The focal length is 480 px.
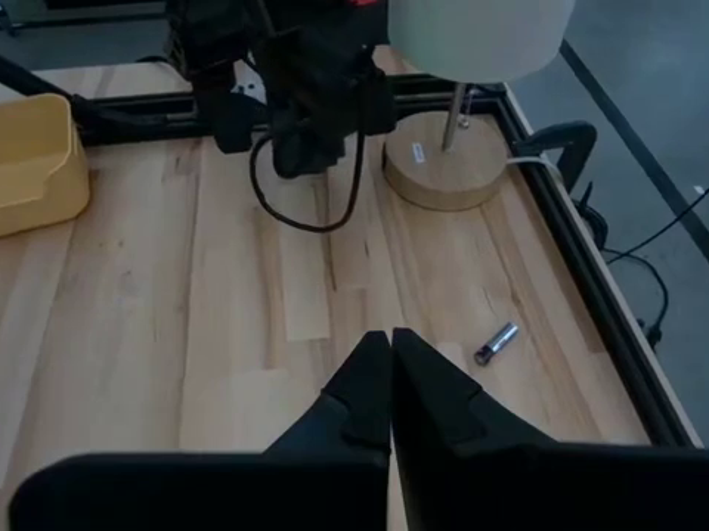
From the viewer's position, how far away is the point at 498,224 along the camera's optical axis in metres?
0.538

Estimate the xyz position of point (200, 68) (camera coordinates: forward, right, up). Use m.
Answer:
(0.535, -0.175, 0.223)

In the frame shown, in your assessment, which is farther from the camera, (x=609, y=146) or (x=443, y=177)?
(x=609, y=146)

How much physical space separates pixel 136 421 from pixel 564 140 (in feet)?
1.798

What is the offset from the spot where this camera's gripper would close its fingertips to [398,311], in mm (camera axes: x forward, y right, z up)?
(359, 37, -26)

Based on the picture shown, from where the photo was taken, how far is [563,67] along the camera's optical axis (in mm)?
2239

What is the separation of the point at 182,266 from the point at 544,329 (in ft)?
1.196

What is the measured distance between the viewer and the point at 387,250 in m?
0.514

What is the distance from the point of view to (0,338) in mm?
436

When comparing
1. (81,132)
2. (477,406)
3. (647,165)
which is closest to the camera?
(477,406)

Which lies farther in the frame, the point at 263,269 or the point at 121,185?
the point at 121,185

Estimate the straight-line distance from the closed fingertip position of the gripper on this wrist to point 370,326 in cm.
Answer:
35.1

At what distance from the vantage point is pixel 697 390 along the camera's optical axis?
133.1 cm

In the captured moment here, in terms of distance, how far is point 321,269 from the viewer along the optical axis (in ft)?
1.625

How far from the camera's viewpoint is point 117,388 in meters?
0.412

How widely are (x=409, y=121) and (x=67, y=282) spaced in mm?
425

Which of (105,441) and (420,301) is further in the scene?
(420,301)

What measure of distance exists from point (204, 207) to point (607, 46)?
2469 millimetres

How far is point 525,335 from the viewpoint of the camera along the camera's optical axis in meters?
0.457

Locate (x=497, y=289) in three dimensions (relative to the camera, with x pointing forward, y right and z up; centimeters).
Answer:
(48.7, 14.1, -2.5)

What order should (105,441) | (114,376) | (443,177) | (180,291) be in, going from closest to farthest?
1. (105,441)
2. (114,376)
3. (180,291)
4. (443,177)

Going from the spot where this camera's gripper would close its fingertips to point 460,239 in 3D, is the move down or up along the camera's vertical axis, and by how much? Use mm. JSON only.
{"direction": "up", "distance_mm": 47}

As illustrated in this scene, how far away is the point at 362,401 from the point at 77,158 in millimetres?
544

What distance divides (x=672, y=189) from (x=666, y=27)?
1.210 meters

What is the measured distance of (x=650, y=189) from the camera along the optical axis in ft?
5.817

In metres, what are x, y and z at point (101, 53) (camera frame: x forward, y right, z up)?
(2.138, -1.164, 0.973)

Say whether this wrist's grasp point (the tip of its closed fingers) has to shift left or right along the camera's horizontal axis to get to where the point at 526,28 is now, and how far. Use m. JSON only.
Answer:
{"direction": "right", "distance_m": 0.130}
